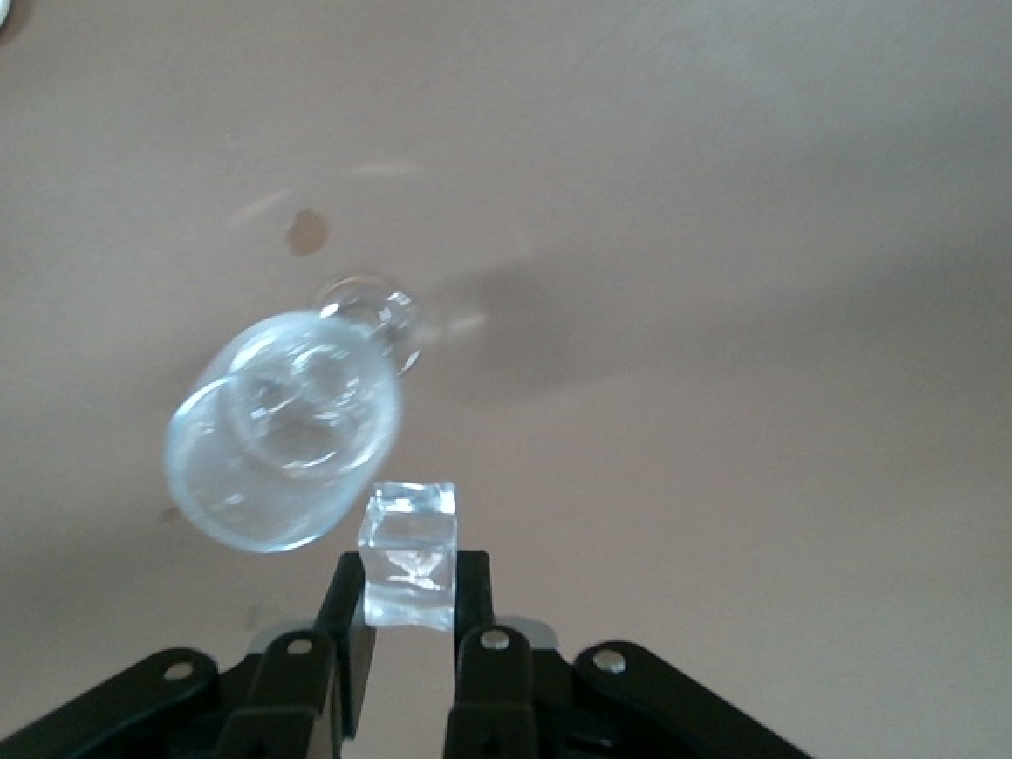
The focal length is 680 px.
[INFO] estimated width of the ice cube at x=410, y=555: 2.1 cm
